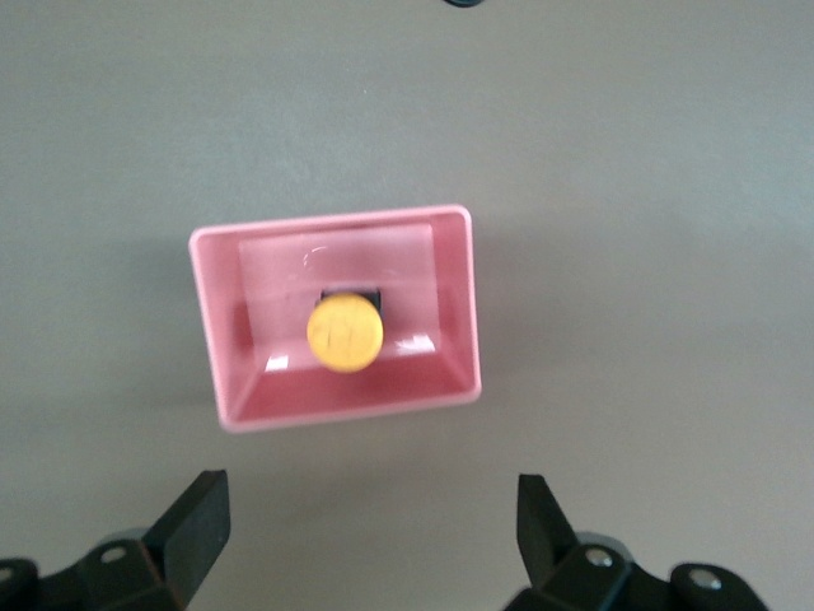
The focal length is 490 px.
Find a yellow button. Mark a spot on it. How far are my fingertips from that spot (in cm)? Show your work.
Where the fingertips would meet: pixel (377, 486), depth ≈ 16.4 cm
Yellow button: pixel (346, 331), depth ≈ 24.8 cm
Forward = object depth − fingertip depth = 24.8 − 16.4 = 8.4 cm
Right of the fingertips ≈ -2.1 cm
Down from the fingertips ≈ -4.8 cm
Distance = √(forward² + right² + down²) = √(8.4² + (-2.1)² + (-4.8)²) = 9.9 cm
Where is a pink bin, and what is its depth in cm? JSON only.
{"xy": [263, 274], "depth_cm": 31.6}
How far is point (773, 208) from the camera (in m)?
0.36
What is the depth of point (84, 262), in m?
0.30
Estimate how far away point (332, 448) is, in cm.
34.3
